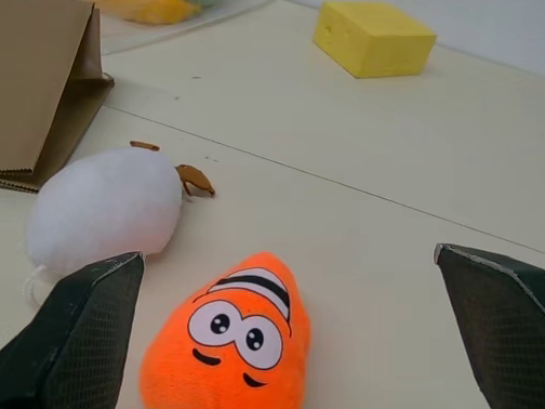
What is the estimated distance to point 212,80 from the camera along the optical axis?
0.394m

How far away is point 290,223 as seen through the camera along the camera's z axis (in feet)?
0.895

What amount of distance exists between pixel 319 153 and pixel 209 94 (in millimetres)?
112

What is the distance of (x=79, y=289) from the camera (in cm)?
7.1

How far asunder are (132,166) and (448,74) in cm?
45.1

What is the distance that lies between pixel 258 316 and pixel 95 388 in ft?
0.307

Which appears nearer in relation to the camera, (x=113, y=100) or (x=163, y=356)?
(x=163, y=356)

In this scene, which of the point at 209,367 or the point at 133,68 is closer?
the point at 209,367

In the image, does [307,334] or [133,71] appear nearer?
[307,334]

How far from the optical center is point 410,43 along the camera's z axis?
0.467 meters

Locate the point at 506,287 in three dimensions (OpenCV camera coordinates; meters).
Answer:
(0.041, 0.015, 0.077)

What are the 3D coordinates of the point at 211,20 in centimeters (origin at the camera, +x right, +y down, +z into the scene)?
(-7.2, -21.3, 49.5)

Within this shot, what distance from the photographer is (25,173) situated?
0.811 ft

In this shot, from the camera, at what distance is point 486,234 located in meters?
0.305

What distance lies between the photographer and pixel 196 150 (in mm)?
308

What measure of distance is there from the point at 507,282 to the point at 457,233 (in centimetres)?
23.9

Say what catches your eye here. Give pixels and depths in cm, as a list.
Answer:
- orange toy (235,352): 14.7 cm

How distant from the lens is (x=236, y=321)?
0.155 meters
